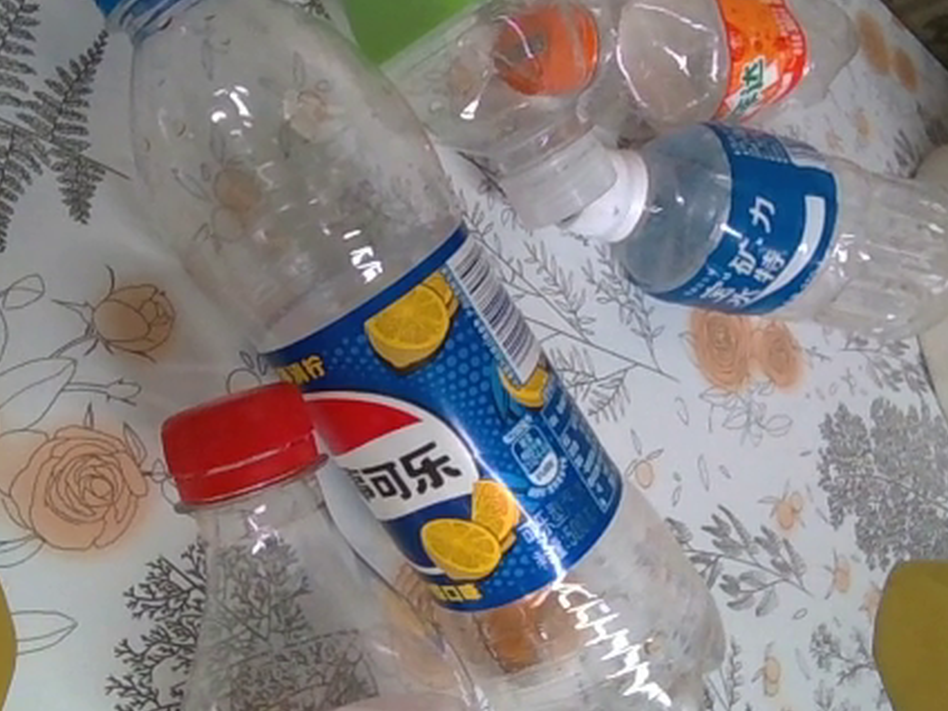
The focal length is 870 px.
If you scatter-plot the objects' pixel coordinates on matplotlib's default y-up axes without inverting them, which of the blue-capped bottle near column 376, row 311 or the red-capped bottle near column 309, row 647 is plotted higher?
The red-capped bottle.

A lid slides in horizontally and hides the small orange-labelled bottle near column 687, row 52 only after hiding the blue-capped bottle near column 376, row 311. From which side of the image does it enter: right or left?
Left.

If every pixel's y is replaced by the image height minus y, which side of the white cap near column 609, row 197 does the blue-capped bottle near column 376, row 311 land on, right or left?
Left.

Sorting items by how far they are from the camera, farthest first, does the blue-capped bottle near column 376, row 311 come after the white cap near column 609, row 197?
Yes.

Relative to the small orange-labelled bottle near column 687, row 52, is the camera's pointing error a leftward one?
Yes.

Does `assert z(the red-capped bottle near column 309, row 647) >= z(the white cap near column 609, row 197)` pass, with z the distance along the camera's optical axis?
No.

